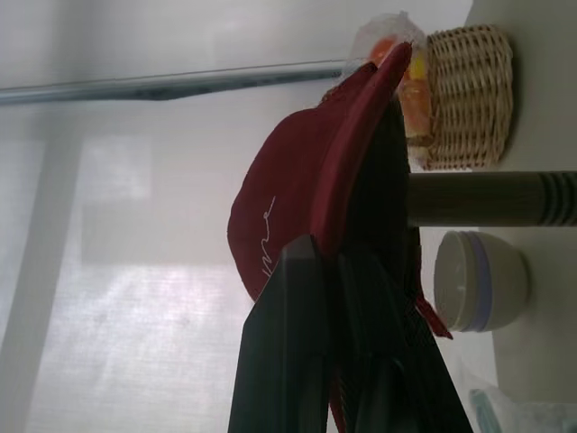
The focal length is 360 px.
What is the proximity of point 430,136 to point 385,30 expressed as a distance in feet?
0.57

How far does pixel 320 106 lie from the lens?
15.2 centimetres

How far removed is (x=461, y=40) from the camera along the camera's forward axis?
478mm

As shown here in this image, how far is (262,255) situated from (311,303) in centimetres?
8.0

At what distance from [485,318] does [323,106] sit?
398mm

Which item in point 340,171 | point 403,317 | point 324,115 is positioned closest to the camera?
point 403,317

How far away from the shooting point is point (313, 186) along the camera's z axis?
11.9 centimetres

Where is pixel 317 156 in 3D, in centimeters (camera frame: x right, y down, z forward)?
(1.0, -2.2, 12.5)

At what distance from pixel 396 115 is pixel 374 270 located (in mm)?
59

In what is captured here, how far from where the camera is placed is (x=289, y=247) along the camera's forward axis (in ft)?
0.28

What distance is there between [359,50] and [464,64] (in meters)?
0.16

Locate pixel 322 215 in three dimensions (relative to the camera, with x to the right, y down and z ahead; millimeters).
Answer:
(9, -1, 94)

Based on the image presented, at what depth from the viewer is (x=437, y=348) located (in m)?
0.07

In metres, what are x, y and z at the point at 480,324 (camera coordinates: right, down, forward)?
(0.235, 0.131, 0.433)

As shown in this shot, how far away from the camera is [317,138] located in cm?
13.2

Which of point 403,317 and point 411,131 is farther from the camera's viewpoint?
point 411,131

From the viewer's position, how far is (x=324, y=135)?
0.13 m

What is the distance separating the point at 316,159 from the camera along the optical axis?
0.12 m

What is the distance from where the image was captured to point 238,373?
0.06m

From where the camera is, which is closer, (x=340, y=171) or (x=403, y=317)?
(x=403, y=317)

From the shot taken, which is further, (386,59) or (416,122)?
(416,122)

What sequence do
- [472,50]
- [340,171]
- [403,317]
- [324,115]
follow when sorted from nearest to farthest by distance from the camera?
[403,317] < [340,171] < [324,115] < [472,50]

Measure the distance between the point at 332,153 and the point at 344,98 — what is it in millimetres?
38
